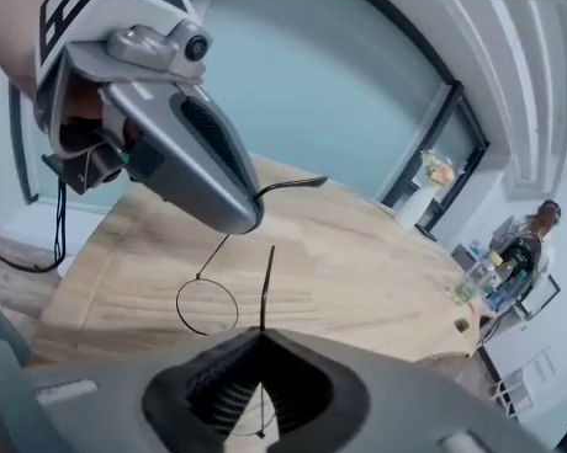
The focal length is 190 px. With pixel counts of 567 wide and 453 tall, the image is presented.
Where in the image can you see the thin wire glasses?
[208,305]

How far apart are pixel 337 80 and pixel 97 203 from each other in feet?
4.777

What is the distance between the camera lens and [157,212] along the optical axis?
202 millimetres

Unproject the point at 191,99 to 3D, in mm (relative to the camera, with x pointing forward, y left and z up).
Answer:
(102, 58, 86)

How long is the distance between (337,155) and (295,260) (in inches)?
37.44

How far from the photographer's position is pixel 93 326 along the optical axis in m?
0.080

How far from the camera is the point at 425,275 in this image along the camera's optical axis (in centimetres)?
45.8

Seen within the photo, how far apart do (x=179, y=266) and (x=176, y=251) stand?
20 mm

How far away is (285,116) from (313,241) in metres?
0.736

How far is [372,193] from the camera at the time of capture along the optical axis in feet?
4.380

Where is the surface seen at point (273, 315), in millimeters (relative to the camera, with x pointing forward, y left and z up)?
(169, 9, -87)

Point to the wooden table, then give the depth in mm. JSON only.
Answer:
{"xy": [379, 272], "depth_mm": 340}

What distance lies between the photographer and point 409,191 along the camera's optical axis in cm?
137.7

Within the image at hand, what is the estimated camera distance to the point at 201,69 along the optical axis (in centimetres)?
11.1

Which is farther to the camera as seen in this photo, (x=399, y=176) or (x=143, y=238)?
(x=399, y=176)

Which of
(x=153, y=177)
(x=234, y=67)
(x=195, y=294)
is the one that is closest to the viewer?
(x=153, y=177)

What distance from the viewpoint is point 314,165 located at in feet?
3.403

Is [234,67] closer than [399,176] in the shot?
Yes

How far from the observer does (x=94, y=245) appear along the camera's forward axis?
126mm
